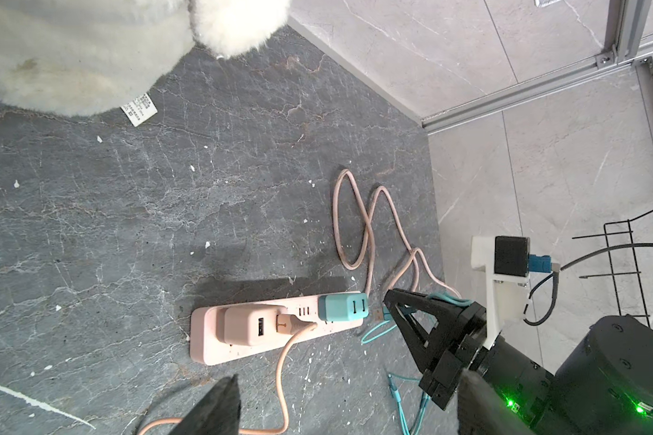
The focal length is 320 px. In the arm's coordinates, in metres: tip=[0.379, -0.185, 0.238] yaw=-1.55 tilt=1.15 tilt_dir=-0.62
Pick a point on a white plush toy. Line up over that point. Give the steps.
White plush toy: pixel (119, 20)
Where the gripper would land: (98, 365)
Error right in the image ~ -0.064 m (measured in the arm's xy plane; from this camera angle, the point appears right of the landing spot)
Error up in the image ~ 0.135 m
Image right, in the arm's axes = (cos(yaw), sin(yaw)) = (cos(-1.55), sin(-1.55)) = (0.021, -1.000)
Image up, in the arm's axes = (-sin(yaw), cos(yaw)) = (1.000, 0.021)
Move = error right * image right + error up * image up = -0.064 * (0.021, -1.000) + 0.135 * (1.000, 0.021) = (0.134, 0.067) m
Target = tip + move = (0.379, -0.185) + (0.134, 0.067) = (0.513, -0.118) m
Distance to move = sqrt(0.134**2 + 0.067**2) = 0.150 m
Lined up to begin with (within 0.02 m)? 0.150 >= 0.02, so no
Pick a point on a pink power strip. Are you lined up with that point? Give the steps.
Pink power strip: pixel (210, 352)
Where the gripper would land: (98, 365)
Error right in the image ~ 0.067 m
Error up in the image ~ 0.007 m
Image right, in the arm's axes = (cos(yaw), sin(yaw)) = (cos(-1.55), sin(-1.55)) = (0.021, -1.000)
Image up, in the arm's axes = (-sin(yaw), cos(yaw)) = (1.000, 0.021)
Move = error right * image right + error up * image up = 0.067 * (0.021, -1.000) + 0.007 * (1.000, 0.021) = (0.008, -0.067) m
Target = tip + move = (0.379, -0.185) + (0.008, -0.067) = (0.387, -0.252) m
Distance to move = sqrt(0.008**2 + (-0.067)**2) = 0.067 m
Lined up (within 0.02 m)? 0.067 >= 0.02, so no
